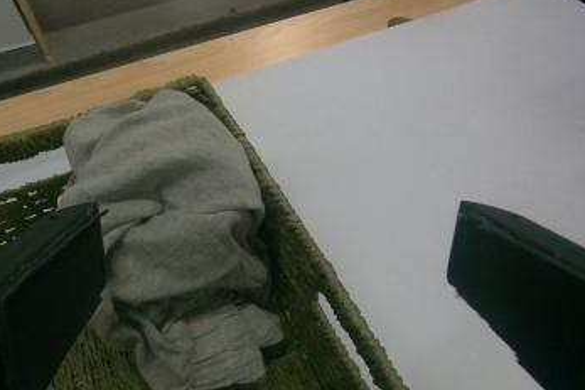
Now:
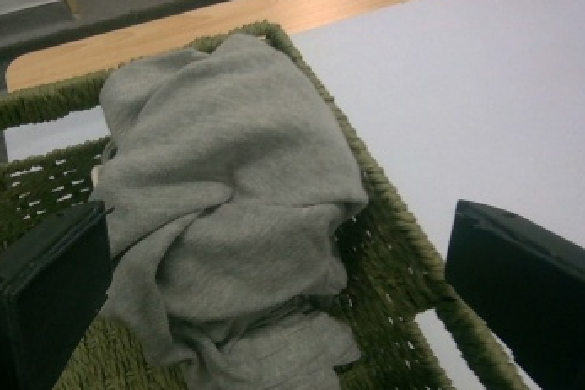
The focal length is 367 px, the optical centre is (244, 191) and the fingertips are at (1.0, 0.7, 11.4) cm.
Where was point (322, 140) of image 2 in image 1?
[222, 166]
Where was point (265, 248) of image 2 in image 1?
[183, 245]
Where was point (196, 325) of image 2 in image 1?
[135, 305]
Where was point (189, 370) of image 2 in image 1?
[136, 348]
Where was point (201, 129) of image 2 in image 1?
[133, 161]
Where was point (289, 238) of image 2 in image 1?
[200, 237]
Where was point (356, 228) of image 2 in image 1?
[273, 233]
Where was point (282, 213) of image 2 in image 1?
[194, 219]
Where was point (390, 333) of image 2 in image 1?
[306, 317]
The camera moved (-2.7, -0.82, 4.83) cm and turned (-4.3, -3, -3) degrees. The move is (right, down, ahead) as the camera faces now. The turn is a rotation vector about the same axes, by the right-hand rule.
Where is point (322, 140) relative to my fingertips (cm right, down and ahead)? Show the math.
In image 1: (222, 166)
Lens distortion: small
Corrected for the turn = (222, 166) rotated by (4.3, 3, 3) degrees = (243, 138)
Parallax in x = 243 - 322 = -79 px
Pixels from centre = 243 - 244 = -1 px
Depth = (focal length * move right - pixels from centre * move ahead) / parallax = (367 * (-2.7) - (-1) * 4.83) / (-79) = (-990.9 - (-4.83)) / (-79) = -986.07 / (-79) = 12.5 cm
Right of the camera = (x - centre x) * depth / focal length = (322 - 244) * 12.5 / 367 = 2.7 cm
Down from the camera = (y - centre y) * depth / focal length = (140 - 191) * 12.5 / 367 = -1.7 cm
From the fingertips = (right, down, depth) - fingertips = (2.7, -1.7, 12.5) - (1.0, 0.7, 11.4) = (1.7, -2.4, 1.1) cm
Would the fingertips close on that exact spot? no
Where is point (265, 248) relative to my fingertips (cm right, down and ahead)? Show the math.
In image 1: (183, 245)
Lens distortion: small
Corrected for the turn = (183, 245) rotated by (4.3, 3, 3) degrees = (201, 214)
Parallax in x = 201 - 265 = -64 px
Pixels from centre = 201 - 244 = -43 px
Depth = (focal length * move right - pixels from centre * move ahead) / parallax = (367 * (-2.7) - (-43) * 4.83) / (-64) = (-990.9 - (-207.69)) / (-64) = -783.21 / (-64) = 12.2 cm
Right of the camera = (x - centre x) * depth / focal length = (265 - 244) * 12.2 / 367 = 0.7 cm
Down from the camera = (y - centre y) * depth / focal length = (248 - 191) * 12.2 / 367 = 1.9 cm
From the fingertips = (right, down, depth) - fingertips = (0.7, 1.9, 12.2) - (1.0, 0.7, 11.4) = (-0.3, 1.2, 0.8) cm
Would the fingertips close on that exact spot? maybe
